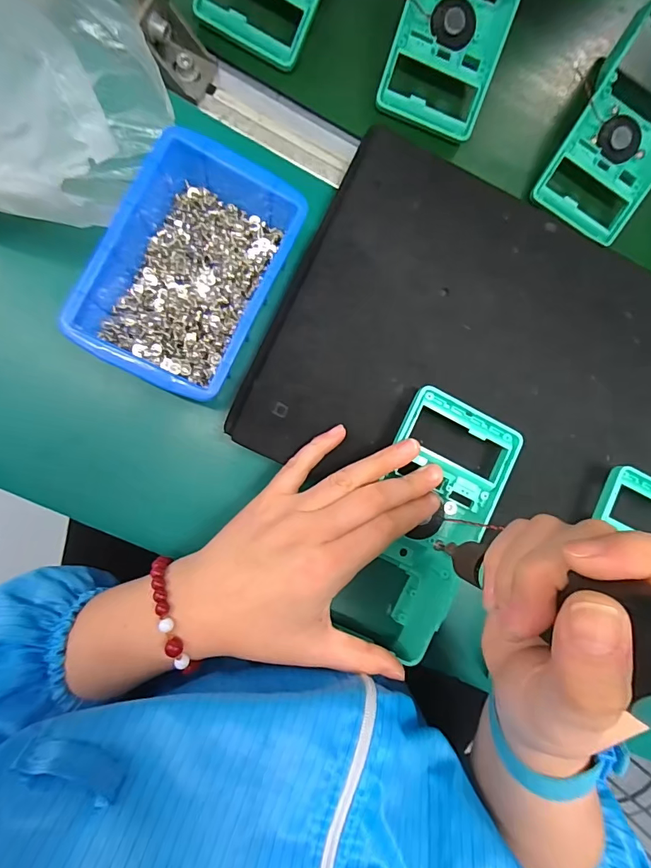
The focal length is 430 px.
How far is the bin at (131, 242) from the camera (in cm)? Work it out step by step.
Edge pixels: (242, 157), (132, 375)
True size ≈ 16.1 cm
Size in the image = sqrt((242 - 132)^2 + (375 - 157)^2) = 244 px
Distance from the camera = focal length * true size / size in the image = 430 * 16.1 / 244 = 28.4 cm
